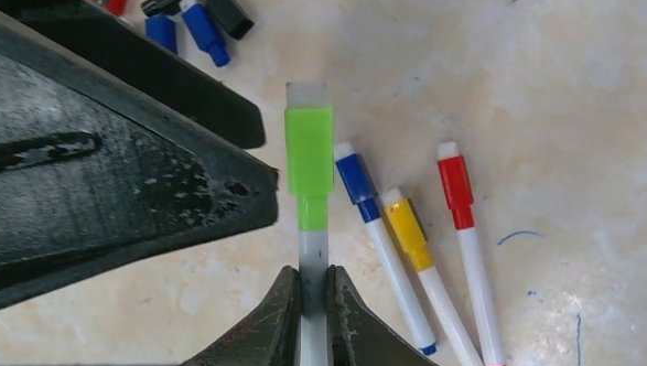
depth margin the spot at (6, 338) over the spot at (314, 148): 19.0 cm
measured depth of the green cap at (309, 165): 13.2 cm
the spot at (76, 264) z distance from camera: 8.7 cm
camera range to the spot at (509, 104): 22.2 cm
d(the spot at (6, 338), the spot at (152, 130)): 32.2 cm
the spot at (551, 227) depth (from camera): 21.6 cm
